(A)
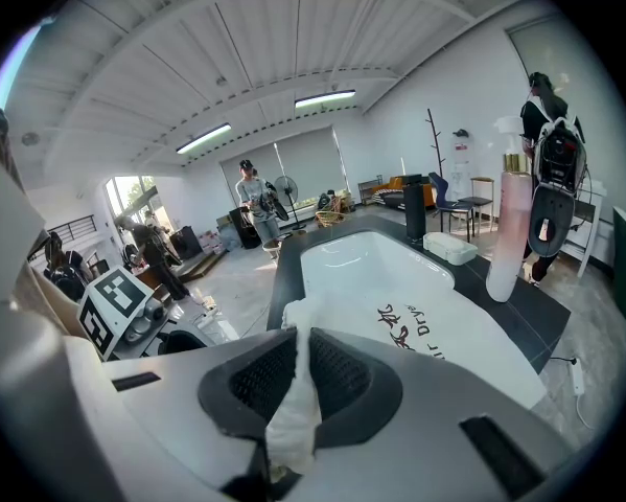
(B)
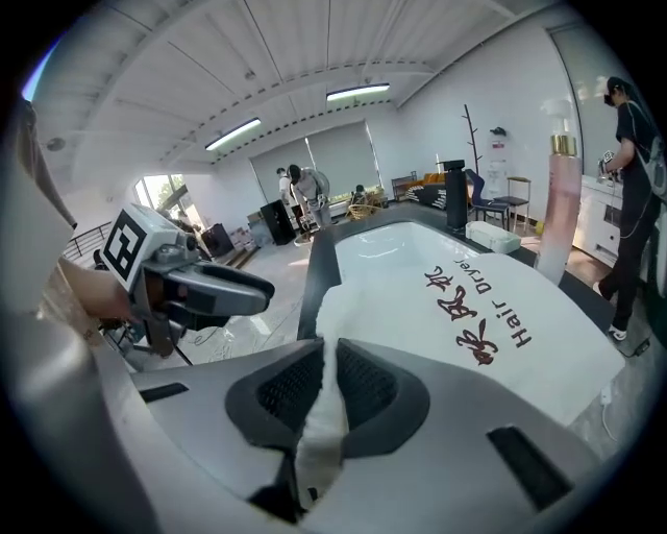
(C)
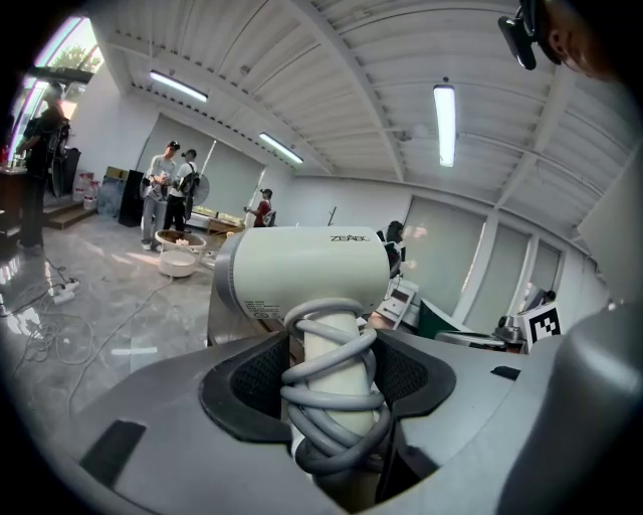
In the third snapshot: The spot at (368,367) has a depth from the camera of 0.08 meters.
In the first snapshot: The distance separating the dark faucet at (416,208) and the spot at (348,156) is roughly 4.71 meters.
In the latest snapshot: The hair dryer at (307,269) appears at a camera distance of 0.08 meters.
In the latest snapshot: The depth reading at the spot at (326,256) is 0.09 meters.
